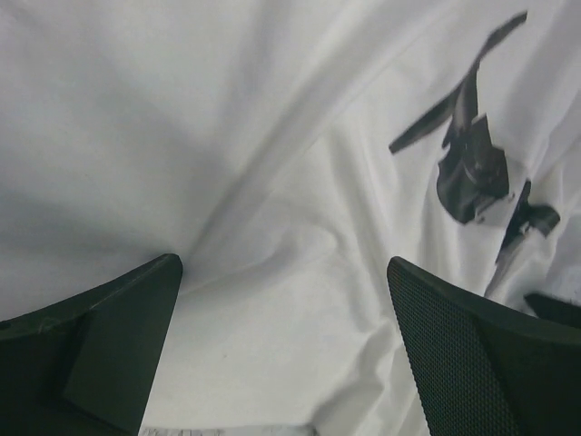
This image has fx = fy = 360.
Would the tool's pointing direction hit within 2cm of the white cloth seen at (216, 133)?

No.

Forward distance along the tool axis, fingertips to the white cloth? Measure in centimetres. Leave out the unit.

3.2

